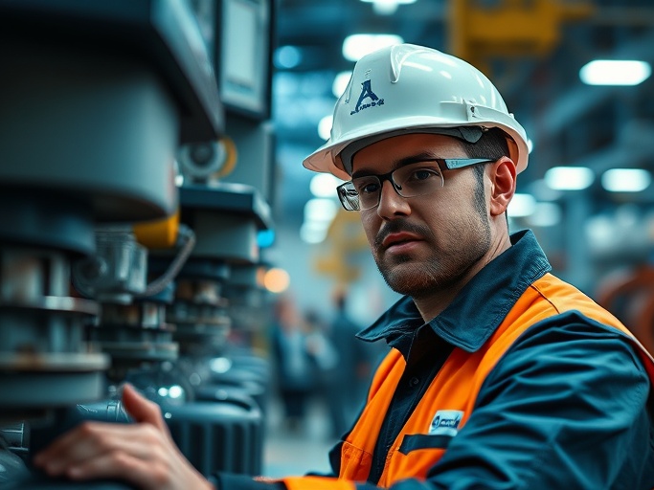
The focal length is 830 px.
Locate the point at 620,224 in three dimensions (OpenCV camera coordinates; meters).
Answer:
(3.48, -0.25, 10.02)

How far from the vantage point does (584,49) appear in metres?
6.92

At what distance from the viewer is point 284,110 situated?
9.96 meters

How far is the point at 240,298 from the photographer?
278 centimetres

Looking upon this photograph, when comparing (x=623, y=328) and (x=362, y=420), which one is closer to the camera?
(x=623, y=328)

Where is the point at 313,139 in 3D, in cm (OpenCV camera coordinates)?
(-17, -134, 1046)

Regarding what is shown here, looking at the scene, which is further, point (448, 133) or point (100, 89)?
point (448, 133)

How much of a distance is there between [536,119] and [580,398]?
25.6ft

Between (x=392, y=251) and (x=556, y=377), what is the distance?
0.39 meters

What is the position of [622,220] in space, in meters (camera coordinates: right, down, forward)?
(3.50, -0.29, 9.99)

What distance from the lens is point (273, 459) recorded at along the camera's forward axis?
16.2ft

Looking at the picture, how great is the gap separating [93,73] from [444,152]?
0.71m

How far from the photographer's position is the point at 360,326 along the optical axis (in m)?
6.91

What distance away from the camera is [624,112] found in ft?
29.5

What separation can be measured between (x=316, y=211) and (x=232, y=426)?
1397 cm

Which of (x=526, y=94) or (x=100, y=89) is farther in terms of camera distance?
(x=526, y=94)

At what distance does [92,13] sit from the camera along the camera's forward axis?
23.3 inches

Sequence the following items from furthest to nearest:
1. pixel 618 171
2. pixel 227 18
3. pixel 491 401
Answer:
pixel 618 171, pixel 227 18, pixel 491 401

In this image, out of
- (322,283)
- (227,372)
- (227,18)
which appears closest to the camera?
(227,18)

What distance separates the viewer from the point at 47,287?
2.36 feet

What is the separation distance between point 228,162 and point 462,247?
0.77 m

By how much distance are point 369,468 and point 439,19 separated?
5.93 metres

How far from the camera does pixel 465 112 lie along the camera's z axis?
1.27 metres
